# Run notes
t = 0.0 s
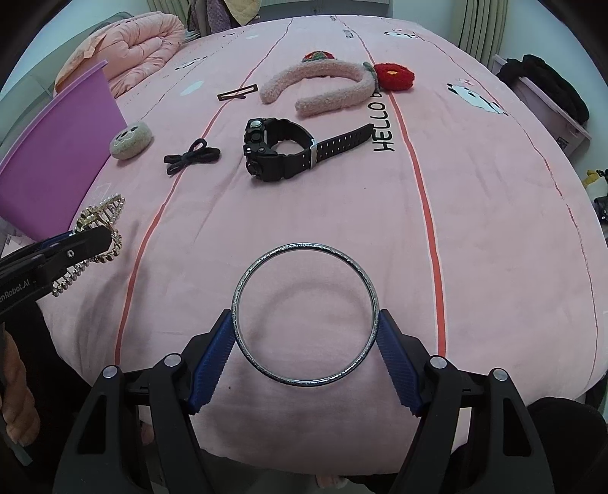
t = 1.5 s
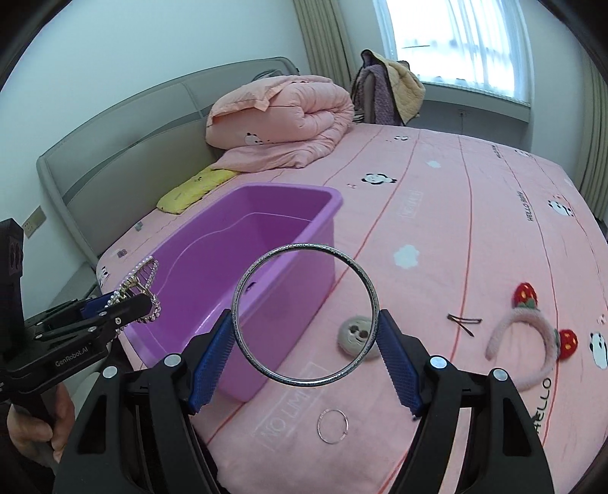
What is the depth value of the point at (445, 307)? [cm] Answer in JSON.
{"answer_cm": 36.4}

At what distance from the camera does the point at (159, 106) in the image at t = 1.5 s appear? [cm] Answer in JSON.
{"answer_cm": 86.6}

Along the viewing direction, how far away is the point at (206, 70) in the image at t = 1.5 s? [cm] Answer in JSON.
{"answer_cm": 103.8}

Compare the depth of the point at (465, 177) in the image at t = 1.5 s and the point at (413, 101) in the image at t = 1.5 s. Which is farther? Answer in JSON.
{"answer": "point at (413, 101) in the image at t = 1.5 s"}

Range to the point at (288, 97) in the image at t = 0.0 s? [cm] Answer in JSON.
{"answer_cm": 26.8}

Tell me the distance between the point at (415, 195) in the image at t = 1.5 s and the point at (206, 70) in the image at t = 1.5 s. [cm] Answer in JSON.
{"answer_cm": 146.3}

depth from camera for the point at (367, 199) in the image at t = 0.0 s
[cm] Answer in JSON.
{"answer_cm": 18.2}

